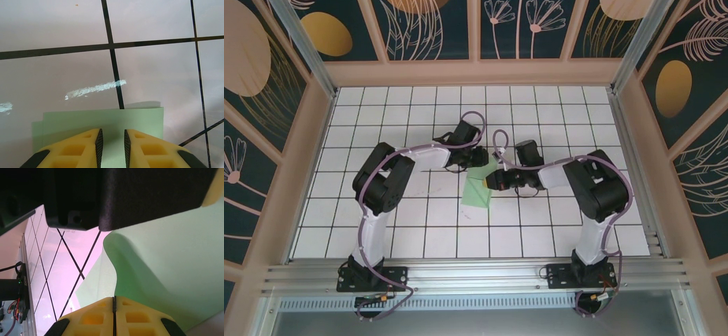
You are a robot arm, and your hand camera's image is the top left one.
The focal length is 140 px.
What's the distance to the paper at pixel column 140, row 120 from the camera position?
110 mm
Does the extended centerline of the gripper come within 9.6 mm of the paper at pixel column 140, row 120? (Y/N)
N
